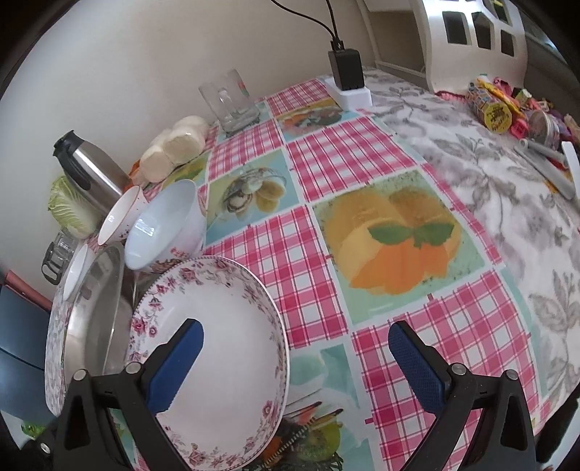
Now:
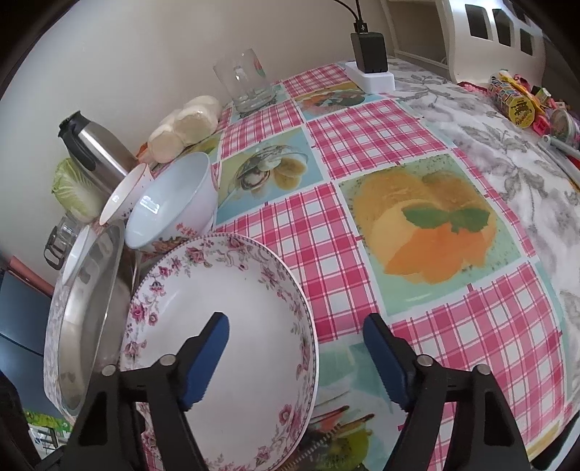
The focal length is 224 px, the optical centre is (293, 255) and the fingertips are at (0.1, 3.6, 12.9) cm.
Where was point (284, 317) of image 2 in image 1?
[264, 326]
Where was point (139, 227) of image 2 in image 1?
[136, 249]
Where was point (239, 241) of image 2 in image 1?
[225, 263]
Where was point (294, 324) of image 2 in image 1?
[272, 333]
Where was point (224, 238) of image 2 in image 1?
[212, 260]
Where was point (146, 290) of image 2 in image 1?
[145, 306]
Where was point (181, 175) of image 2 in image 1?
[172, 200]
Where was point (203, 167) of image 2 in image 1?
[192, 195]
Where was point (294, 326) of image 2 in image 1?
[272, 335]
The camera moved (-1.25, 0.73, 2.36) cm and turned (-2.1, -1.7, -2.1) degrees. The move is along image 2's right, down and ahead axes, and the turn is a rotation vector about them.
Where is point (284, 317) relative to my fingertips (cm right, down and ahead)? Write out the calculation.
Same point in image 1: (264, 326)
Lens distortion: too large to triangulate
Depth ≈ 13.0 cm
Right of the camera = (x - centre x) * depth / focal length = (284 - 293) * 13.0 / 224 = -0.5 cm
Down from the camera = (y - centre y) * depth / focal length = (317 - 255) * 13.0 / 224 = 3.6 cm
From the fingertips = (right, down, depth) - fingertips = (-0.5, 3.6, 13.0) - (0.1, 3.6, 12.9) = (-0.6, 0.0, 0.1) cm
Would the fingertips close on that exact spot? yes
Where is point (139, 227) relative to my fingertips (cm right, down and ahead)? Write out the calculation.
Same point in image 1: (136, 249)
Lens distortion: too large to triangulate
Depth ≈ 19.3 cm
Right of the camera ≈ -16.3 cm
Down from the camera ≈ -3.0 cm
From the fingertips = (right, down, depth) - fingertips = (-16.3, -3.0, 19.3) - (0.1, 3.6, 12.9) = (-16.4, -6.6, 6.4) cm
Would the fingertips close on that exact spot? no
